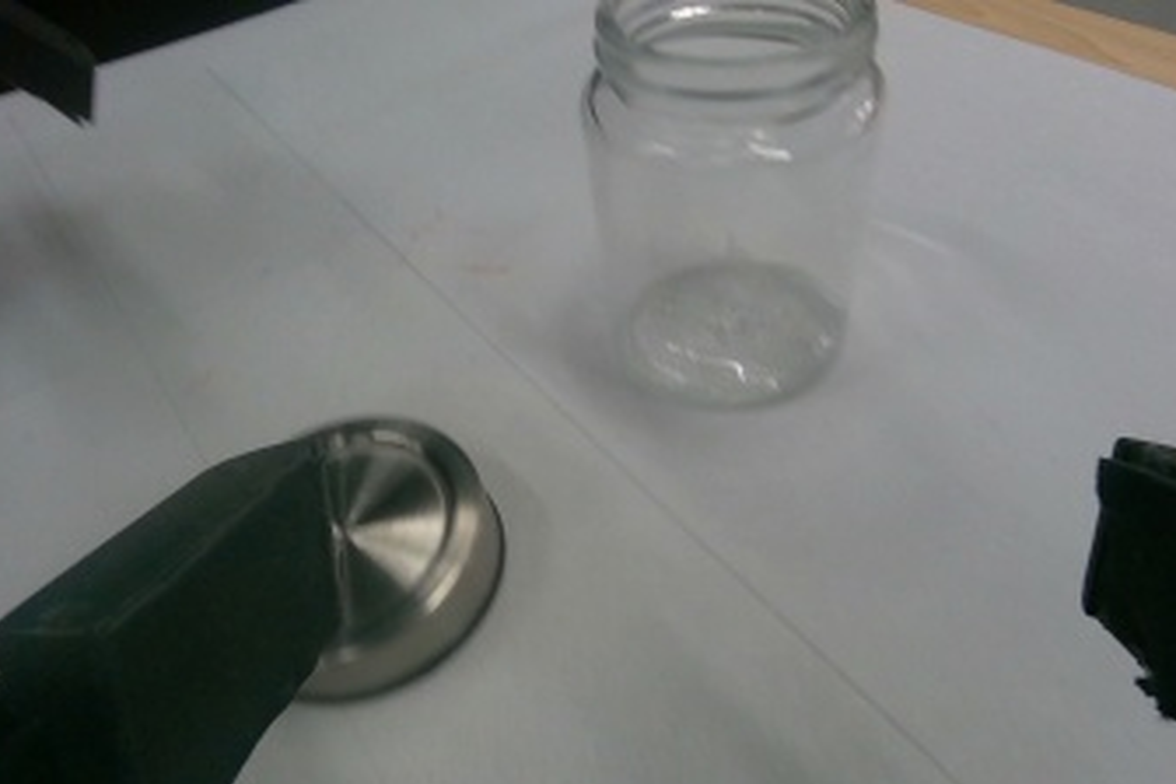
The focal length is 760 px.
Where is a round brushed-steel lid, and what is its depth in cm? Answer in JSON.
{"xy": [411, 512], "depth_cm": 18.8}
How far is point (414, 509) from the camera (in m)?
0.189
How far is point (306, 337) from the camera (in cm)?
26.1
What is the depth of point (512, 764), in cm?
16.5
